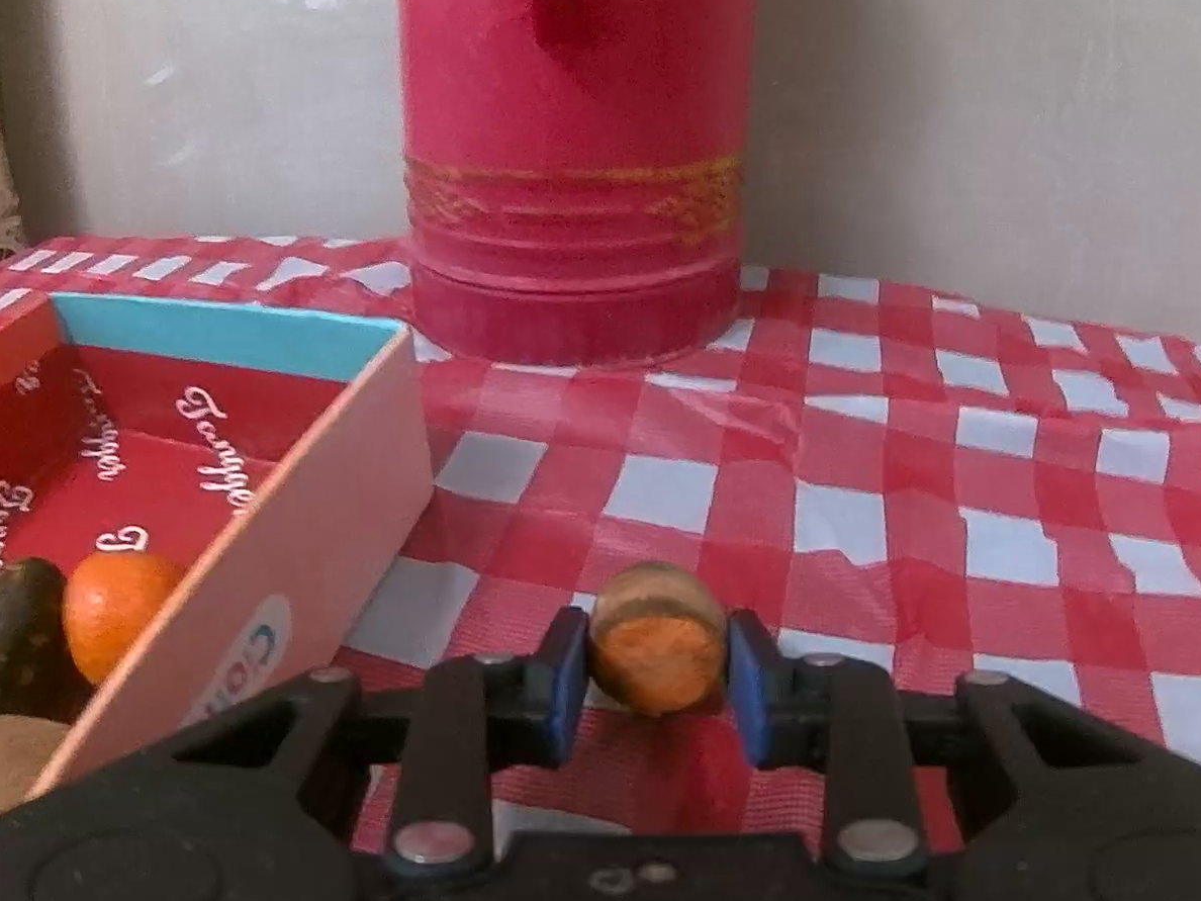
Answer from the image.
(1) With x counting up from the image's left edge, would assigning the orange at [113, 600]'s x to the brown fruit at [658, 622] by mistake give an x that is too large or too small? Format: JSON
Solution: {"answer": "too small"}
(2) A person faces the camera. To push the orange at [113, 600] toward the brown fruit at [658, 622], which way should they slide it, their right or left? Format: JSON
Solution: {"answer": "left"}
